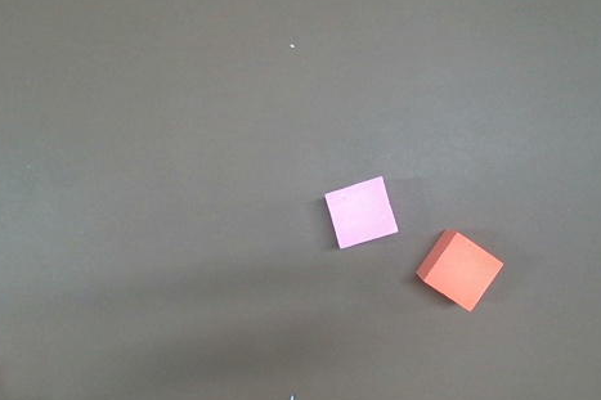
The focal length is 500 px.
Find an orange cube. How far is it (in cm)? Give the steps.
Pixel: (460, 268)
Edges: (441, 294), (476, 244)
Apparent span = sqrt((476 - 441)^2 + (294 - 244)^2) = 61 px
Real span: about 6.2 cm
Depth = focal length * real span / apparent span = 500 * 6.2 / 61 = 50.8 cm
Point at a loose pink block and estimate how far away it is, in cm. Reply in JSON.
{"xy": [359, 211], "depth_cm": 51.6}
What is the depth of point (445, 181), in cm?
56.9
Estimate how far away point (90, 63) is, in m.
0.571
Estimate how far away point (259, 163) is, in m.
0.573
